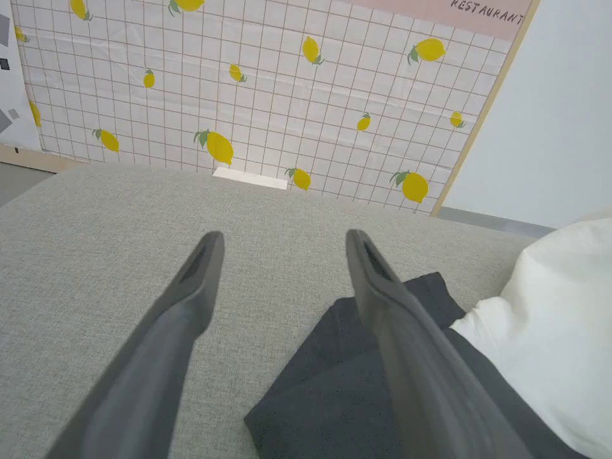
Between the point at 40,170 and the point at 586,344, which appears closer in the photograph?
the point at 586,344

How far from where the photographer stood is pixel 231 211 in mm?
340

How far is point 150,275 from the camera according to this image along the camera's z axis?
239 millimetres

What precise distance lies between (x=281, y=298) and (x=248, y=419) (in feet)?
0.31

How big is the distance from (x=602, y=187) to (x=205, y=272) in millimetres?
1534

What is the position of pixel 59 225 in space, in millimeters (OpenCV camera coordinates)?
(-233, -3, 268)

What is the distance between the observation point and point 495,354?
0.782 ft

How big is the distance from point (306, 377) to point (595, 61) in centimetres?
126.0

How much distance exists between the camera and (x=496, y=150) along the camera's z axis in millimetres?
1088

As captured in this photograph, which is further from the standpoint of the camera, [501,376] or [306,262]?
[306,262]

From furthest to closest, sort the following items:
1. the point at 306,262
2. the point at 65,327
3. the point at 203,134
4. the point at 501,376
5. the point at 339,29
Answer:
1. the point at 203,134
2. the point at 339,29
3. the point at 306,262
4. the point at 501,376
5. the point at 65,327

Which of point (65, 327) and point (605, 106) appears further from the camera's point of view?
point (605, 106)

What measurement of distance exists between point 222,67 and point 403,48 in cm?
44.7

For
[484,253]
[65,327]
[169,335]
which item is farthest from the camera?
[484,253]

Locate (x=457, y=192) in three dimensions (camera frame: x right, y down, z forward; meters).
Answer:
(0.534, -0.135, 1.164)

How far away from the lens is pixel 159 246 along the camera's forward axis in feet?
0.88

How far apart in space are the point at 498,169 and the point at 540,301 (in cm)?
101.2

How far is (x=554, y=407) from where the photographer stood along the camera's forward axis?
0.22 metres

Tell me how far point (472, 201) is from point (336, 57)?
75.9 centimetres

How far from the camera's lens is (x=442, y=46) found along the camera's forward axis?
75.0 centimetres

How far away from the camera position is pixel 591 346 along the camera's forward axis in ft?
0.80

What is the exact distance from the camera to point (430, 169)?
36.31 inches

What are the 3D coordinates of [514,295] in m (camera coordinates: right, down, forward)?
(0.171, 0.054, 0.275)
